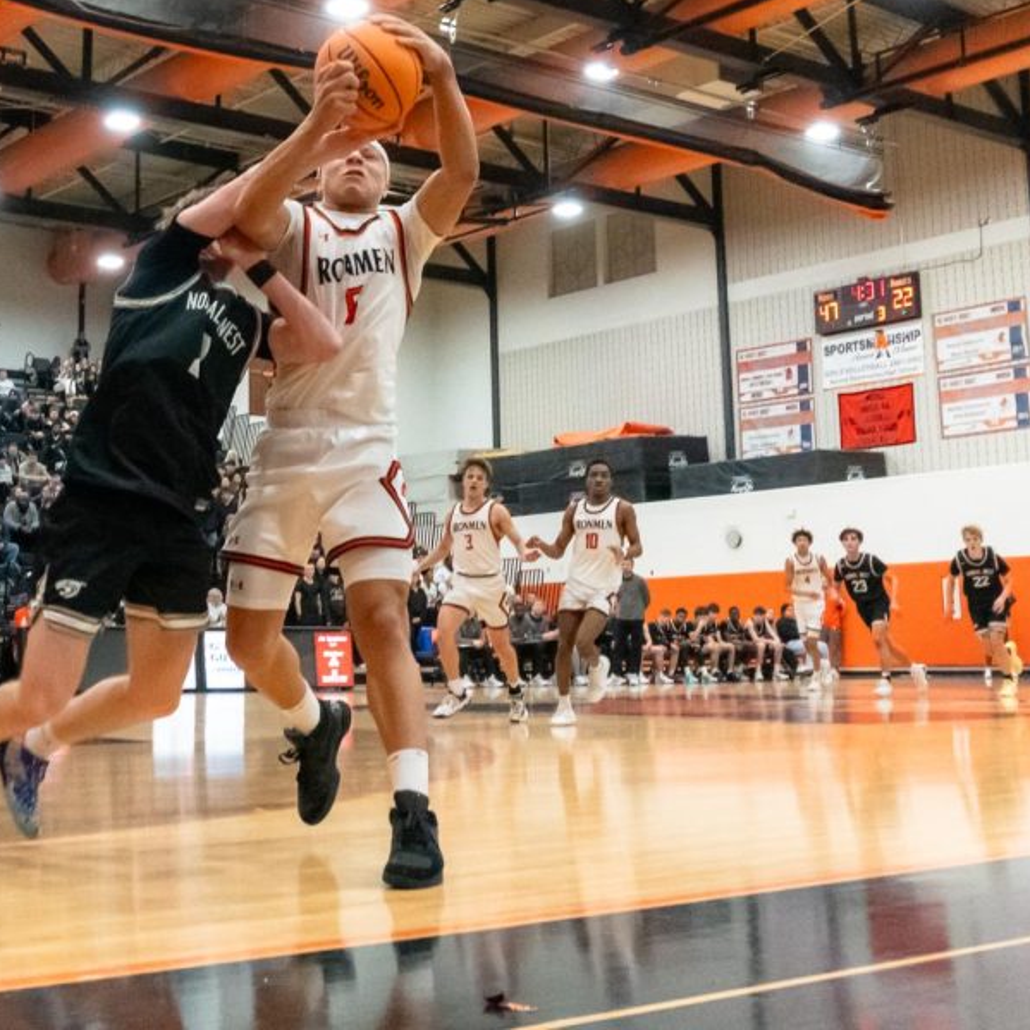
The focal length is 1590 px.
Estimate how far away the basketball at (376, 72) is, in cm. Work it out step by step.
Edges: (370, 20), (370, 138)
Real span ≈ 27.5 cm
Span in the image = 138 - 20 = 118 px
Depth = focal length · real span / span in the image = 1590 · 27.5 / 118 = 370.6 cm
